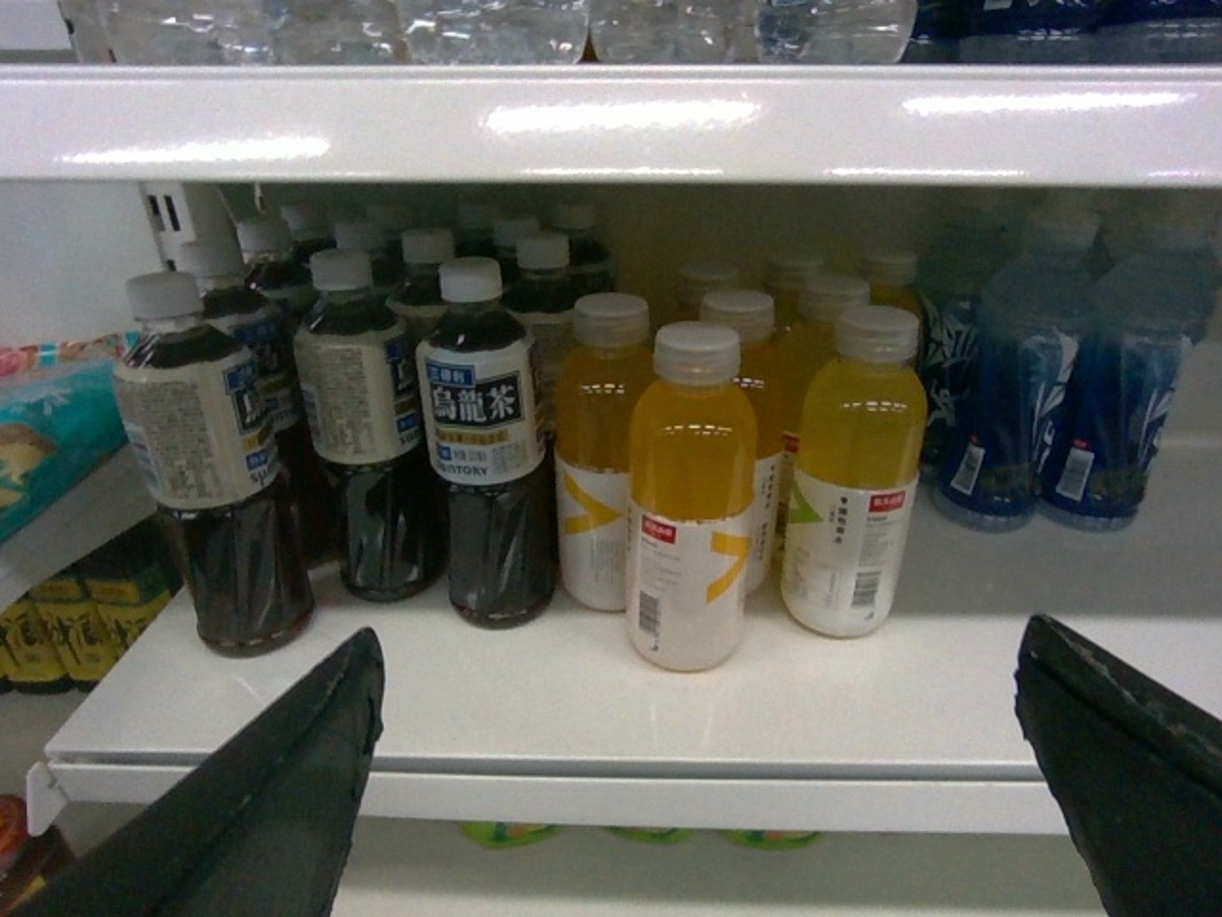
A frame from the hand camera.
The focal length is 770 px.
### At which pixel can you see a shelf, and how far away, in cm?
<611, 119>, 22.2 centimeters

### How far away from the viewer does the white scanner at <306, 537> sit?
I can't answer that: there isn't a white scanner in the photo.

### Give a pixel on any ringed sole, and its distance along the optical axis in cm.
No ringed sole in view, so I can't say.

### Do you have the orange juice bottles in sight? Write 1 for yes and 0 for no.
1

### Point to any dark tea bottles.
<485, 467>

